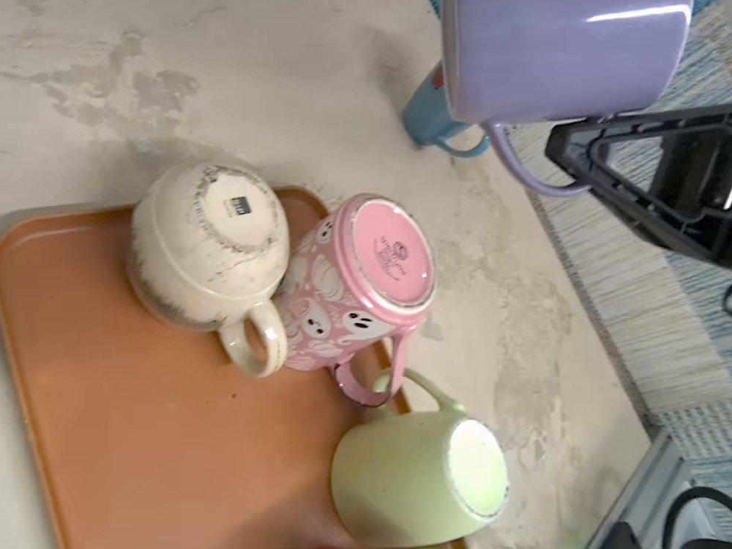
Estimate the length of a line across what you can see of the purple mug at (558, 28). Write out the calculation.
True size ~ 9.9 cm
Edges: (438, 0), (680, 57)
Apparent size = sqrt((680 - 438)**2 + (57 - 0)**2) = 249 px
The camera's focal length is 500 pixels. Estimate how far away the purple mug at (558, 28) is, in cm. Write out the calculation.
Depth = focal length * true size / apparent size = 500 * 9.9 / 249 = 19.9 cm
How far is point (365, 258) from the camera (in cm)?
30.1
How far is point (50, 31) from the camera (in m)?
0.375
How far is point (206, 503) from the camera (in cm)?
31.0
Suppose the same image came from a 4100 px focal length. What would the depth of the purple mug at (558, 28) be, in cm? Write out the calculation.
Depth = focal length * true size / apparent size = 4100 * 9.9 / 249 = 163.0 cm
